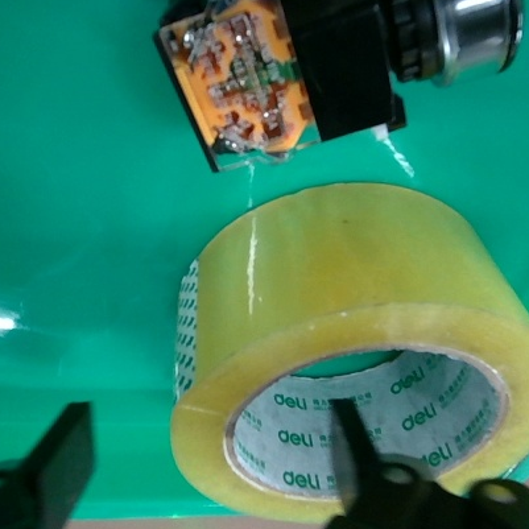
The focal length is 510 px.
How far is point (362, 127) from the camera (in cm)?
10.6
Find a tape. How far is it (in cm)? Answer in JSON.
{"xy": [356, 292], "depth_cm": 12.1}
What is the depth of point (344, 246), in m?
0.132
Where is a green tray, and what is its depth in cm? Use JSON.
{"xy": [17, 181], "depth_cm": 14.0}
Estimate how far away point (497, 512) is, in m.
0.095
